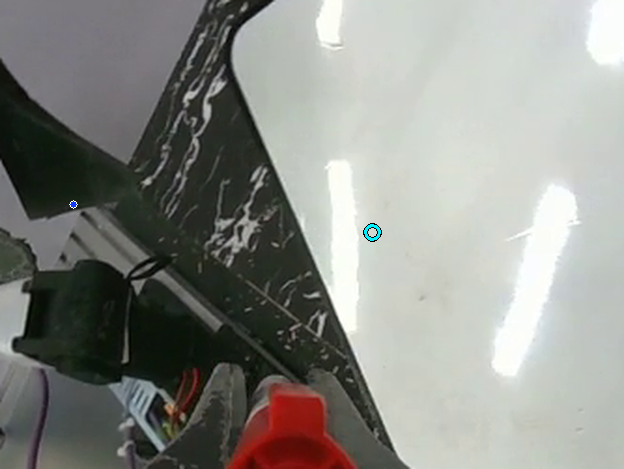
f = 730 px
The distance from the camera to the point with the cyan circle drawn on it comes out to 38.9 cm.
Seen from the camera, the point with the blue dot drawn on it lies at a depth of 38.4 cm.
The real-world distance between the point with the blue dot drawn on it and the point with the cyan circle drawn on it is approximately 15.8 cm.
